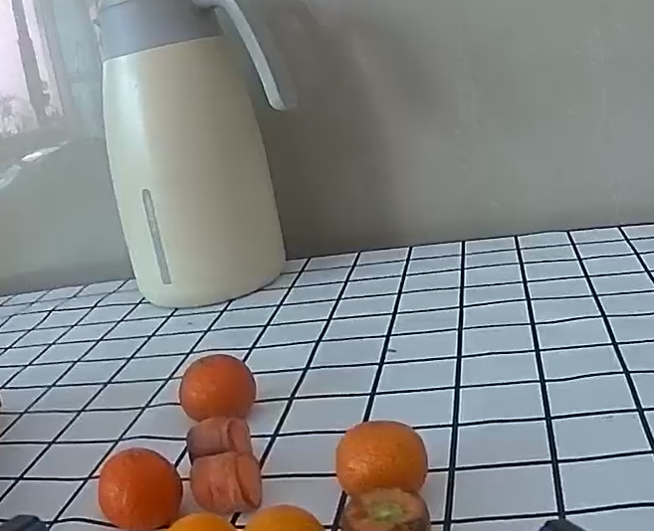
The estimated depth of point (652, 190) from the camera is 637 mm.
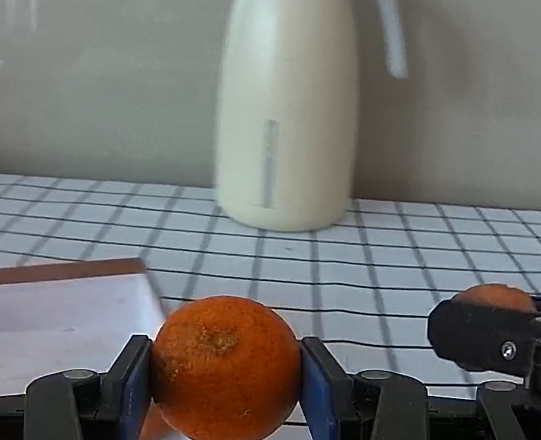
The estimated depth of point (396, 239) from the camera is 527 mm.
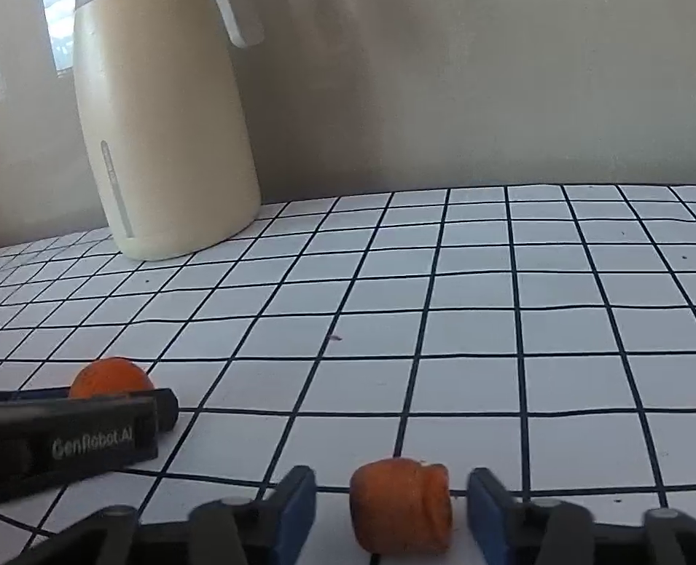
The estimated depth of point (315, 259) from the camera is 363 mm.
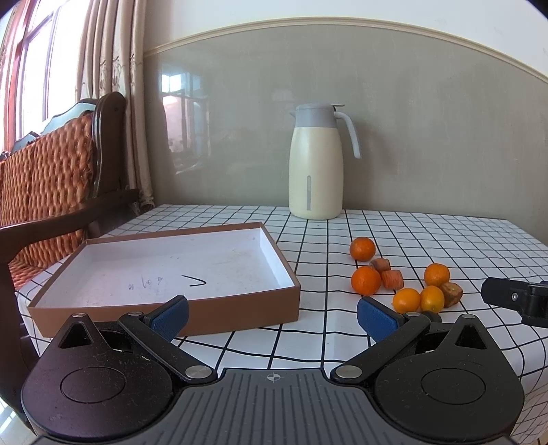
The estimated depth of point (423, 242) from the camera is 456 mm.
